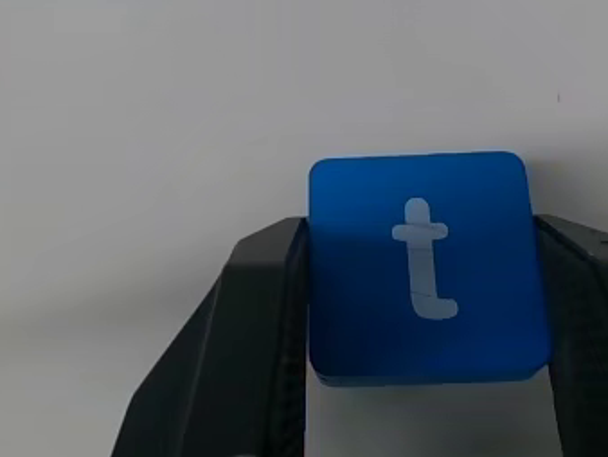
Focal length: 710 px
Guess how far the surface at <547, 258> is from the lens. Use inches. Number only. 3.5
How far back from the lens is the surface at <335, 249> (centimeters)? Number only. 9.6
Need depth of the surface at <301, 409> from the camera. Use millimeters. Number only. 80
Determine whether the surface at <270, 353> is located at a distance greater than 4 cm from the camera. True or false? True
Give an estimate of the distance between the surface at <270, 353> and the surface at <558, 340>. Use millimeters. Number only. 39
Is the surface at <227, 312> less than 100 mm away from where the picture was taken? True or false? True
